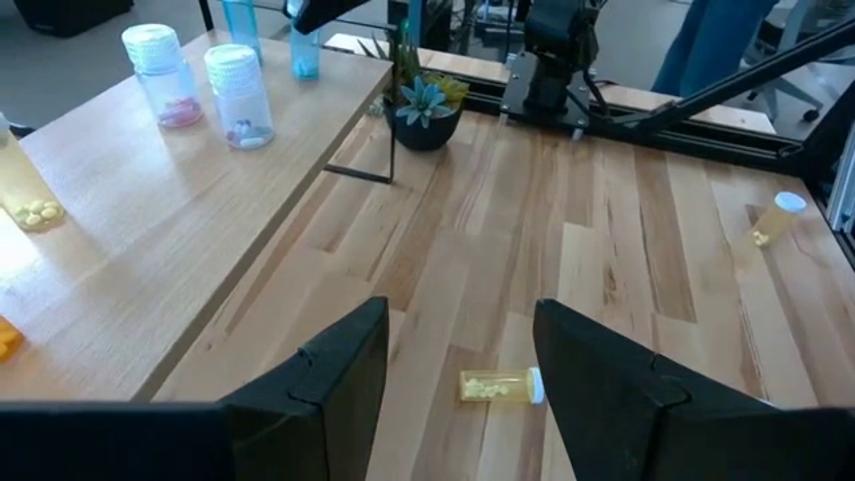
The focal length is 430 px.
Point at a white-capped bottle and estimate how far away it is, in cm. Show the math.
Pixel: (233, 66)
Opposite edges: (227, 45), (252, 147)
Size in pixels = sqrt((252 - 227)^2 + (147 - 45)^2) = 105 px
Actual size ≈ 6.7 cm
Depth = focal length * actual size / size in pixels = 430 * 6.7 / 105 = 27.4 cm
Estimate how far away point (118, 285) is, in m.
0.220
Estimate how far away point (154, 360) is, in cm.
19.4
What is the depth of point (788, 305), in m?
0.436
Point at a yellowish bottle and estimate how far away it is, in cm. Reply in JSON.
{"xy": [509, 385], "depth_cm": 35.5}
